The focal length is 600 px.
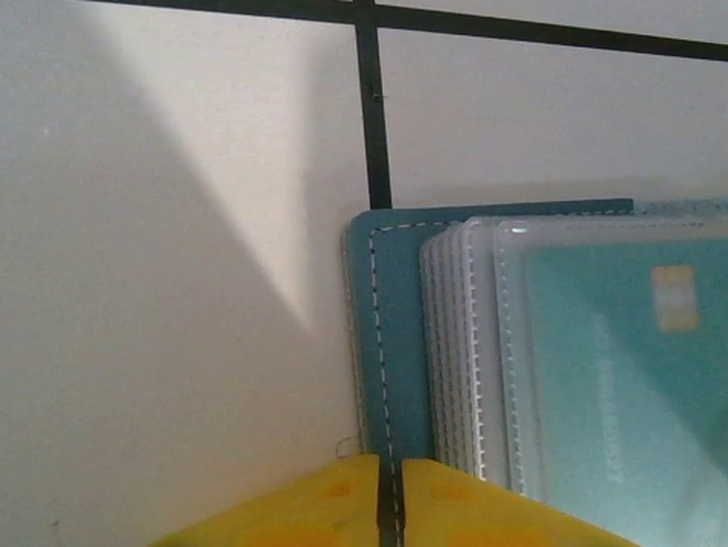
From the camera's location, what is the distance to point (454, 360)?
0.305ft

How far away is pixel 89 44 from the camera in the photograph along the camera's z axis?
0.083 m

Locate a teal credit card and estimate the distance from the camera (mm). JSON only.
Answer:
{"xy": [657, 404], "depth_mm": 100}

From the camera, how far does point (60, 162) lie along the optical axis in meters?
0.081

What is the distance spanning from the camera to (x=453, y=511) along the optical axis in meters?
0.074

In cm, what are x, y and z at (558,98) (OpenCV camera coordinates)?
(3.7, -3.3, 11.3)

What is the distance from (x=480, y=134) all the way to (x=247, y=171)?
4.2 cm

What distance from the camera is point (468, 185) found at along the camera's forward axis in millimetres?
105

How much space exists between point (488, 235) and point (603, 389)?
3.2cm

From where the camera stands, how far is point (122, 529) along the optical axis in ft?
0.269

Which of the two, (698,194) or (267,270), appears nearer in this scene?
(267,270)

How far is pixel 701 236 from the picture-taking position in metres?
0.106

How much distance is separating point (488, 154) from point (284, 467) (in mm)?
63

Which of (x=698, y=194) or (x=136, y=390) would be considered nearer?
(x=136, y=390)

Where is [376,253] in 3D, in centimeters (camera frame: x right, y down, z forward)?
(0.2, -0.3, 9.6)

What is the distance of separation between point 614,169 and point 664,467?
0.056 metres

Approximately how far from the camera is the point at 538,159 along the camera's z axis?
0.111 meters
